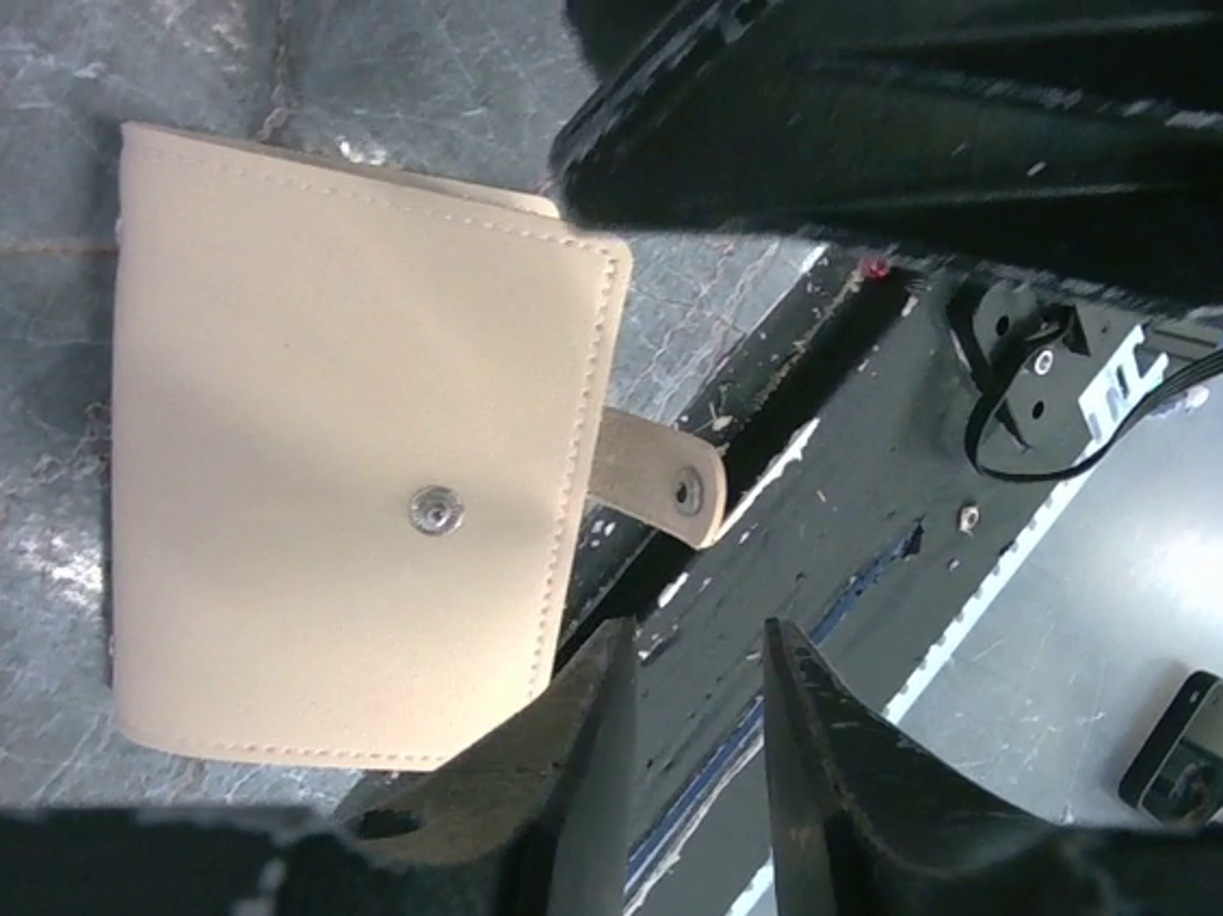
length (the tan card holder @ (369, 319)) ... 11.2 cm
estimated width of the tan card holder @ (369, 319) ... 7.9 cm
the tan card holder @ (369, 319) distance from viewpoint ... 15.8 cm
